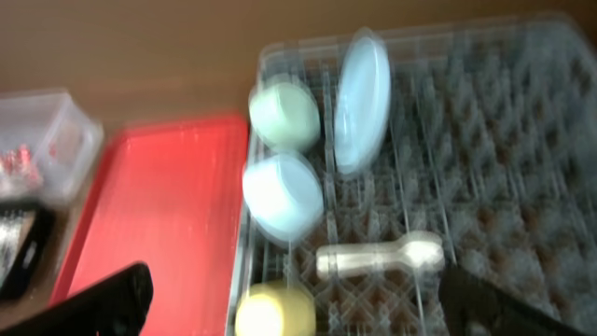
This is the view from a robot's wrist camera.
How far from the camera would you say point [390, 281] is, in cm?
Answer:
39.2 cm
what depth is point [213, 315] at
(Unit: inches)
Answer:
16.6 in
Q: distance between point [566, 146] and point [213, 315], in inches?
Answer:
22.3 in
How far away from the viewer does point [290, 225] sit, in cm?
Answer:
37.1 cm
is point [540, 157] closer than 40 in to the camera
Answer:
Yes
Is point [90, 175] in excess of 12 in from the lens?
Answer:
Yes
